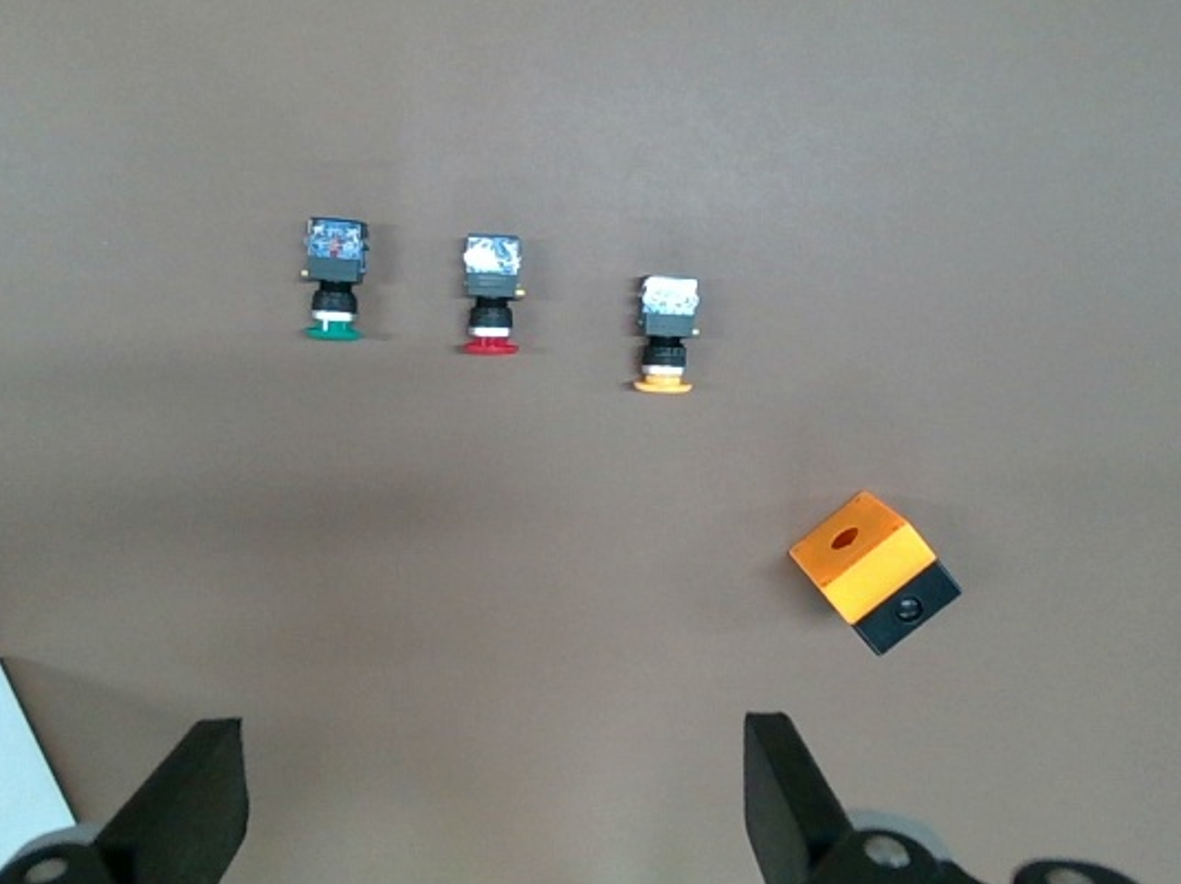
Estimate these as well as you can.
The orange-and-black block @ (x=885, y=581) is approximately 0.092 m in width.
